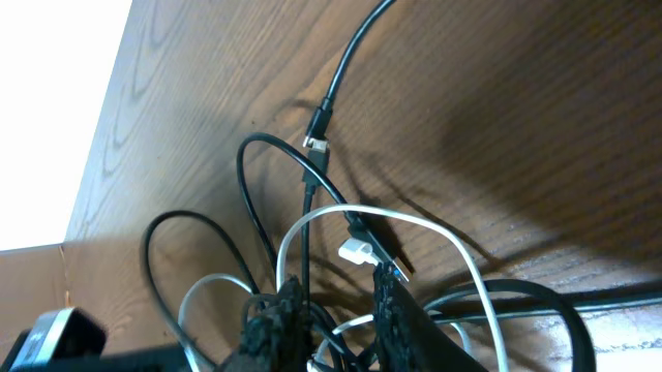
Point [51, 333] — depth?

20.9 centimeters.

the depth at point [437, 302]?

15.2 centimeters.

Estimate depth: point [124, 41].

46.2 centimeters.

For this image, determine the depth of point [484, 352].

14.0 centimeters.

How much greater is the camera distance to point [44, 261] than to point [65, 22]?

44.6 centimeters.

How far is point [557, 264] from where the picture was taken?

12.1 centimeters.

